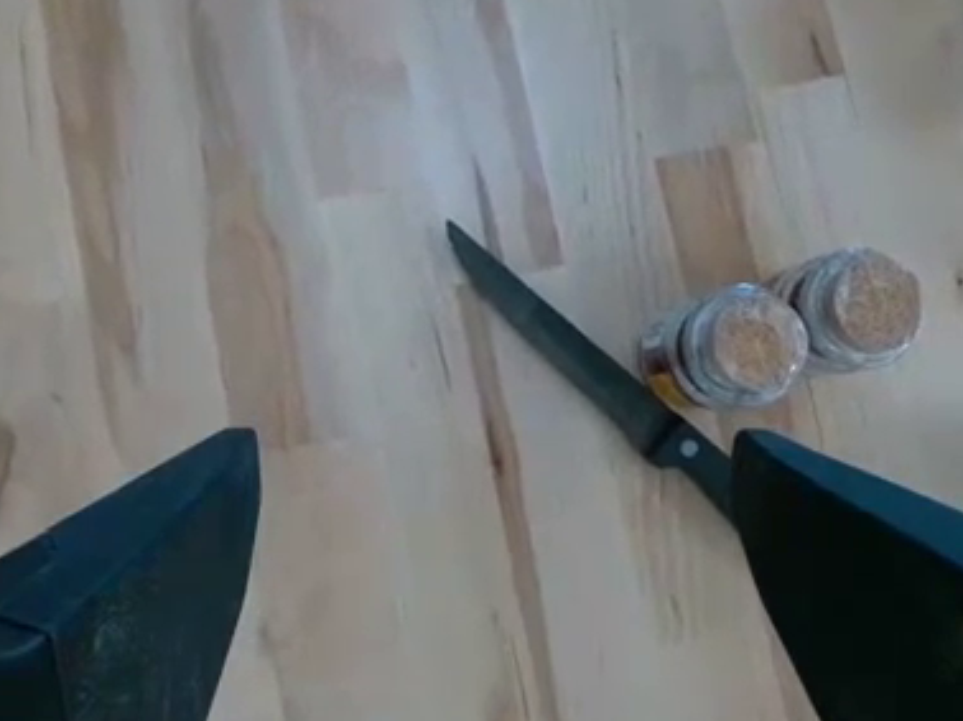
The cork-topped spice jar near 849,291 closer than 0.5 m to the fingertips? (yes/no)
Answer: Yes
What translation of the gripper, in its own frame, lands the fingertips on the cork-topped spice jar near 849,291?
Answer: 0.123 m to the right, 0.026 m down, 0.148 m forward
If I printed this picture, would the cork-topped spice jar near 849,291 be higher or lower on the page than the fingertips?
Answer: Higher
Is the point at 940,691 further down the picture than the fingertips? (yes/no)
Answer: Yes
